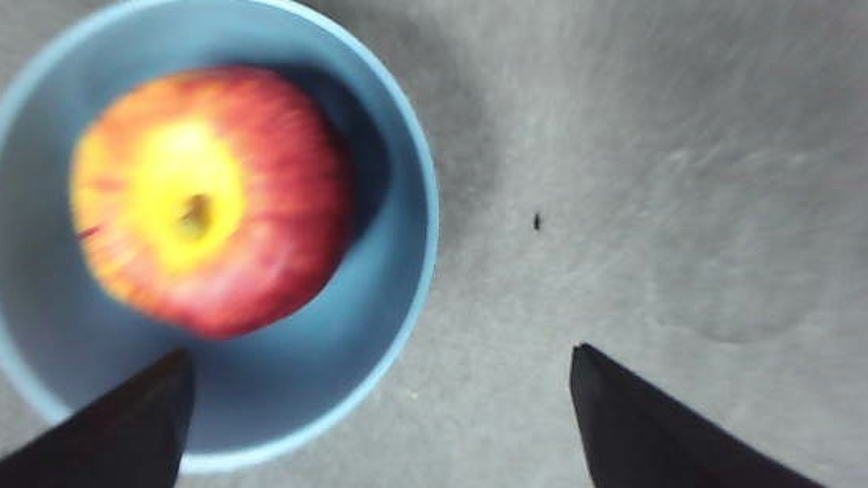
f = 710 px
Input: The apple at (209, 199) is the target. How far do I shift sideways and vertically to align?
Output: Left 4.2cm, then up 1.0cm.
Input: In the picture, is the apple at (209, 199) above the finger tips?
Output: Yes.
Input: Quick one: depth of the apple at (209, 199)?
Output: 17.1cm.
